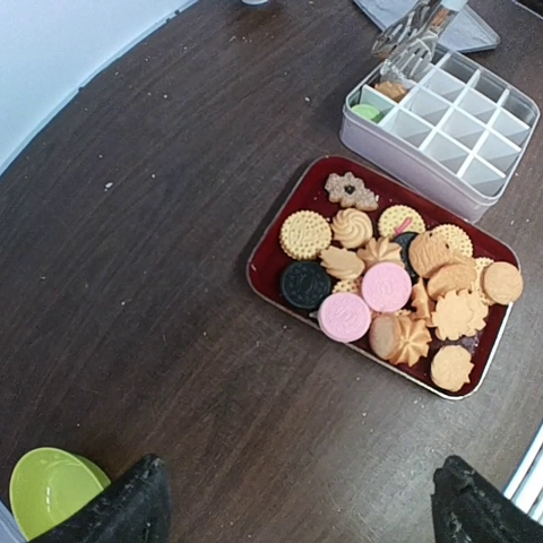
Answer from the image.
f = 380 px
Pushing it away from the image centre, which direction does the lime green bowl near (54, 481) go: left or right?
A: left
B: right
A

Suppose a fan blew on the lime green bowl near (54, 481) from the side that faces the centre of the picture. Which way would it get pushed, right or left?
A: right
B: left
B

